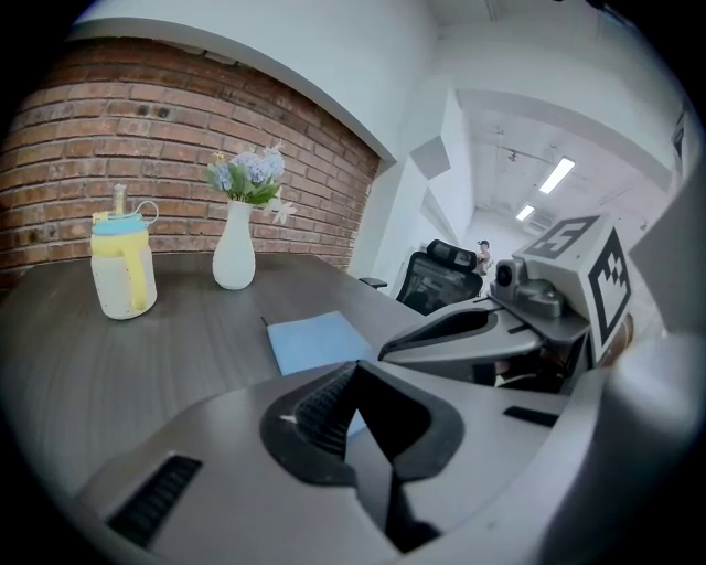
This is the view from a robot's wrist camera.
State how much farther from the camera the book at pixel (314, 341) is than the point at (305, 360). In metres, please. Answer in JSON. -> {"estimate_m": 0.045}
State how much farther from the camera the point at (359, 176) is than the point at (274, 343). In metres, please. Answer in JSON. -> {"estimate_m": 0.659}
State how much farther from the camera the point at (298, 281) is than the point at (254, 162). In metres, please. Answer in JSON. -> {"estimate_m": 0.285}
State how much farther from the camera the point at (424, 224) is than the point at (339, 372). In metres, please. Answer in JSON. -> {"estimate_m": 2.010}
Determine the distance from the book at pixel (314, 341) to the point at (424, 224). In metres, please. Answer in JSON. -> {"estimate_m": 2.261}
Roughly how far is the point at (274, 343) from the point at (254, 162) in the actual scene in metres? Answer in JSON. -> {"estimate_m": 0.307}
